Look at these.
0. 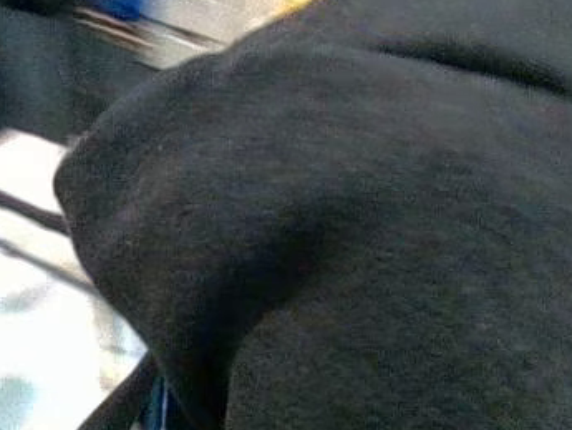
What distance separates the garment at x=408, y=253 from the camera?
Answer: 0.064 m
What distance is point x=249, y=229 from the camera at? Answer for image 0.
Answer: 0.069 m
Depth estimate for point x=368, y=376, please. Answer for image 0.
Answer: 0.061 m
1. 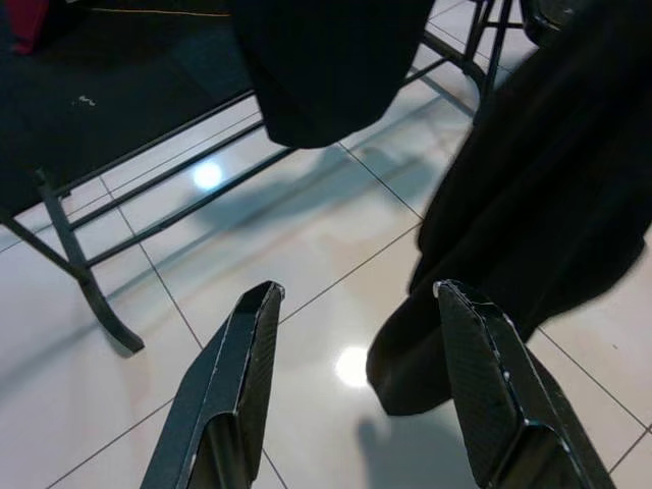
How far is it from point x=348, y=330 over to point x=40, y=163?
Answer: 0.858 m
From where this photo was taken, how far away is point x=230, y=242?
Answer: 0.891 m
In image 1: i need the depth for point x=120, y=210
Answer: 0.937 m
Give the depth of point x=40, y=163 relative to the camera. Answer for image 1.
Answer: 1.006 m
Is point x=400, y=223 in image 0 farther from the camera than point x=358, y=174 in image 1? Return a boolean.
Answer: false
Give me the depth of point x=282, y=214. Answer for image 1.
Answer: 0.922 m
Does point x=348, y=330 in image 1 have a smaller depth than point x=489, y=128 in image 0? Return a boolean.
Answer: false
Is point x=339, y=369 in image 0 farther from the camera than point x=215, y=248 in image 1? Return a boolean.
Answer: false
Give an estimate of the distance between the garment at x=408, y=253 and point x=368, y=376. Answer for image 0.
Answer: 0.012 m
